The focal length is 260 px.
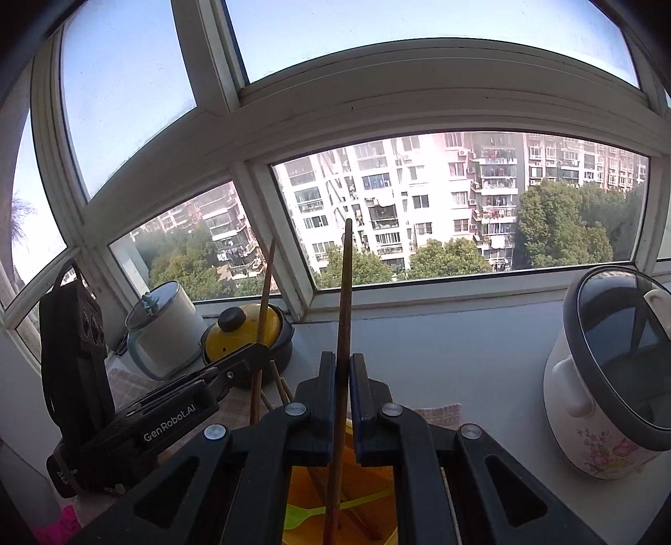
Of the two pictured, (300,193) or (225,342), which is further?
(300,193)

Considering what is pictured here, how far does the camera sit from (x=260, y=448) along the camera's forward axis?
0.061m

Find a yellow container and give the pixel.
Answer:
(373, 482)

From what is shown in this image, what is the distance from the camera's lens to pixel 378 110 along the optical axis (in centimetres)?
26.6

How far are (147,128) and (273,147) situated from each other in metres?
0.311

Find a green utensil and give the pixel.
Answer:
(302, 514)

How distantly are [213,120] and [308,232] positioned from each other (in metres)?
0.269

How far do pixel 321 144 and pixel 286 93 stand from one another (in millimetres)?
97

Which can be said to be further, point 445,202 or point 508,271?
point 508,271

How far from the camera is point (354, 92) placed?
0.830 feet

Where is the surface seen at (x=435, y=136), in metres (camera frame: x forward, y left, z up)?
(0.324, -0.150, 0.238)

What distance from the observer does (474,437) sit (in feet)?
0.202

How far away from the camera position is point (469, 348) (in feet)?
1.216

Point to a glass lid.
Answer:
(608,377)

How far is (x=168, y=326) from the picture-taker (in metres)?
0.447

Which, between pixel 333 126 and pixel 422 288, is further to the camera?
pixel 422 288

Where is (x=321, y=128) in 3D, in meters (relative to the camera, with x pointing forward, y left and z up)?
(0.294, 0.022, 0.218)

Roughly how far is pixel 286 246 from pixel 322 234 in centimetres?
7.1

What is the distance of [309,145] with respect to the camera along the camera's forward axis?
333 millimetres

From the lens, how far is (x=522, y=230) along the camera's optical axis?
0.384m
